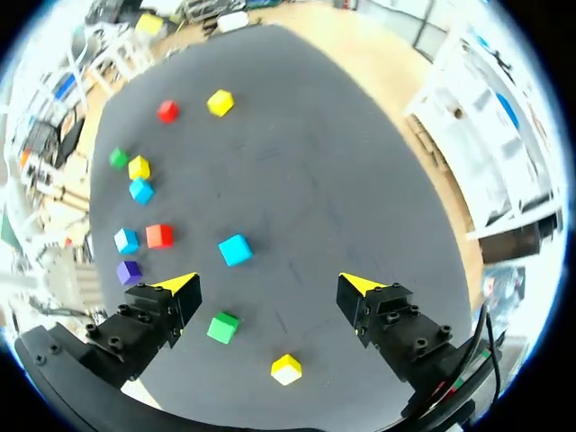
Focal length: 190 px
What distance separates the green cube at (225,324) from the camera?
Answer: Maybe 20.2 cm.
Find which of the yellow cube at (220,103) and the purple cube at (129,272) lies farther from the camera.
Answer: The yellow cube, it's more distant.
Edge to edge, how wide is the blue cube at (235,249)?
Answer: That'd be about 3.4 cm.
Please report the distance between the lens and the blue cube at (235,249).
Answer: Close to 22.6 cm.
